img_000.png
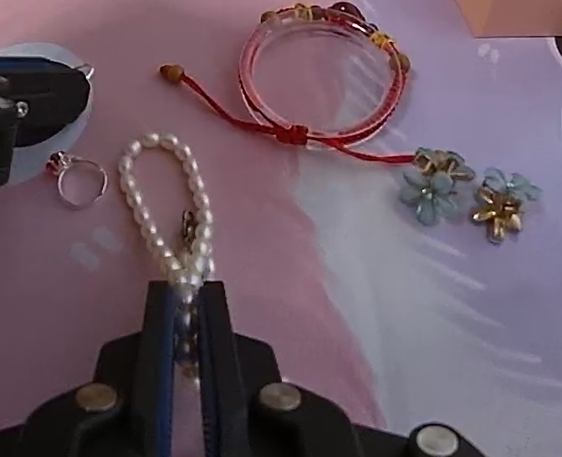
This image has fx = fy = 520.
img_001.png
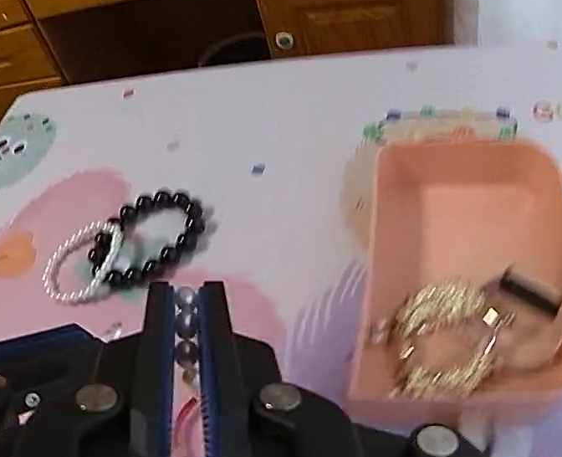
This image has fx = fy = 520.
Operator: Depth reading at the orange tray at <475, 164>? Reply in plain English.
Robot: The depth is 0.343 m.
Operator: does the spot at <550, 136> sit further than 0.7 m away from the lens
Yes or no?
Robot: no
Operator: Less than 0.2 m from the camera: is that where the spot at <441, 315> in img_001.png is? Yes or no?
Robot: no
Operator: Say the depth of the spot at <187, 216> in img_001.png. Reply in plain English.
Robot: The spot at <187, 216> in img_001.png sits about 0.396 m away.
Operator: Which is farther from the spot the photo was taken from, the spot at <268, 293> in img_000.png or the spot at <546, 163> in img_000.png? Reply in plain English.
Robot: The spot at <546, 163> in img_000.png is deeper.
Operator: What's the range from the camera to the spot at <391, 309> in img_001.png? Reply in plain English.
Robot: I'd estimate 0.311 m.
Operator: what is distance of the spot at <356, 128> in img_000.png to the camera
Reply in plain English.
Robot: Roughly 0.169 m from the viewpoint.
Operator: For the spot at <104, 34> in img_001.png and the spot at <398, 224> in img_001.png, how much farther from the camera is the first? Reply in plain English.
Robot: The gap is 0.818 m.
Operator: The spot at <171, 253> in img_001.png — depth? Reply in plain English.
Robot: The spot at <171, 253> in img_001.png sits about 0.364 m away.
